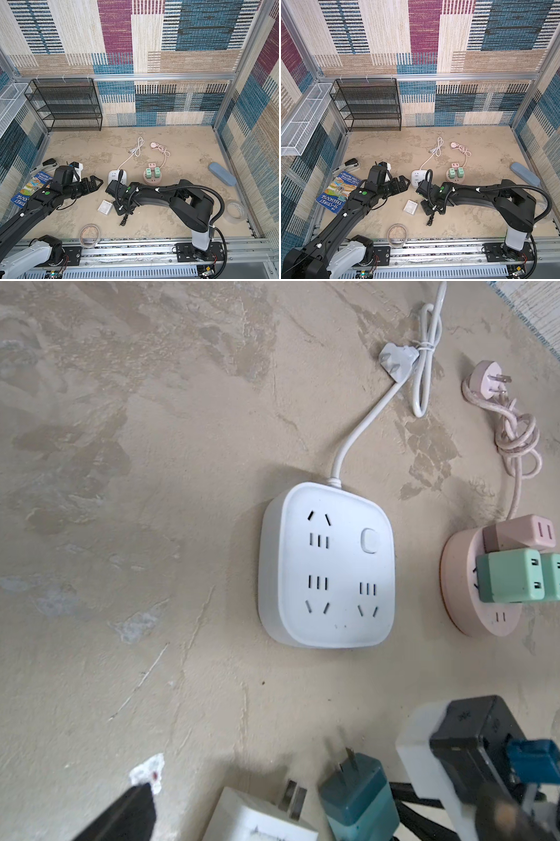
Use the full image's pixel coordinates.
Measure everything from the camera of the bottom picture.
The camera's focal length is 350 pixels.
Q: Test item: indicate whether the teal plug seen at <359, 797> is located left or right of the gripper.
A: Right.
Q: From the end effector's own viewpoint, up or down to point at the teal plug seen at <359, 797>?
A: Down.
Q: Distance the end effector must still advance to draw even with the teal plug seen at <359, 797>? Use metres. No need to be exact.
A: 0.07 meters.
